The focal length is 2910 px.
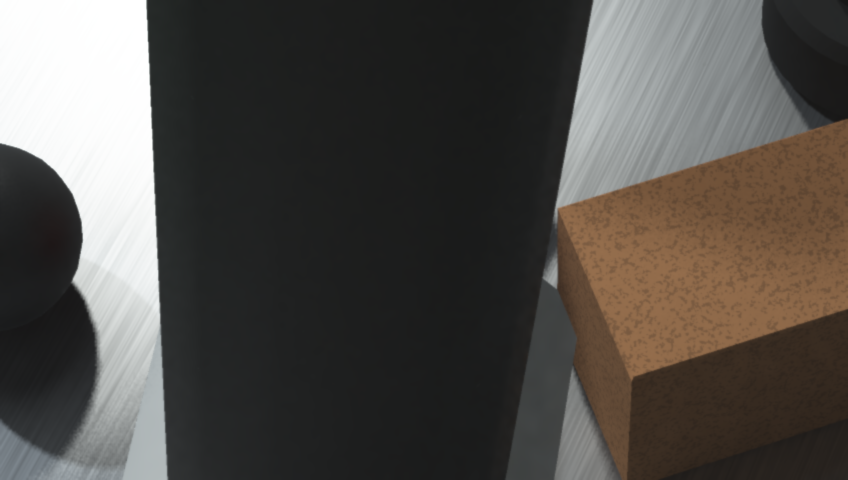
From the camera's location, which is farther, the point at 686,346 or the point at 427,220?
the point at 686,346

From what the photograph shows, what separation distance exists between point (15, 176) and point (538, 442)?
220 mm

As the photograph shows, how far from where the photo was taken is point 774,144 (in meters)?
0.832

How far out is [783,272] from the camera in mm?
810

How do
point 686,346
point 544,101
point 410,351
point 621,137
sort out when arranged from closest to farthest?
point 544,101 → point 410,351 → point 686,346 → point 621,137

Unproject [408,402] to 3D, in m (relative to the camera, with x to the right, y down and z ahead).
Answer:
(-0.003, 0.033, 0.584)

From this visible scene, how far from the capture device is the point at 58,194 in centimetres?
86.1

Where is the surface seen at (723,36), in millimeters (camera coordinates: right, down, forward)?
(96, -65, 935)

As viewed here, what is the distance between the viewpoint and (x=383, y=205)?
0.513 metres

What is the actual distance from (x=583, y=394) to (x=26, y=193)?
17.5cm

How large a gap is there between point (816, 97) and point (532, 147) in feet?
1.321

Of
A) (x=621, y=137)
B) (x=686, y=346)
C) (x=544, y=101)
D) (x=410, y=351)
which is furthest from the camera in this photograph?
(x=621, y=137)

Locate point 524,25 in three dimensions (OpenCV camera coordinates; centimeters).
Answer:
(1.7, -3.5, 48.2)

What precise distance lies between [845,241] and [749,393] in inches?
2.02

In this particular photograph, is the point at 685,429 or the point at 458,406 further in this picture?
the point at 685,429

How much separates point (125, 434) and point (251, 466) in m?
0.258

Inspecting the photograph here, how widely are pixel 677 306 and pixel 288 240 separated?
29.4cm

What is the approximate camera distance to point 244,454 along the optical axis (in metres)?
0.613

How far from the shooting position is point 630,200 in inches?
32.44

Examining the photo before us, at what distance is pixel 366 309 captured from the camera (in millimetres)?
545

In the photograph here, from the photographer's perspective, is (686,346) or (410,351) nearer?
(410,351)

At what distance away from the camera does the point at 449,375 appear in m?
0.579

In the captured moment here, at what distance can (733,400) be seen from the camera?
825 millimetres
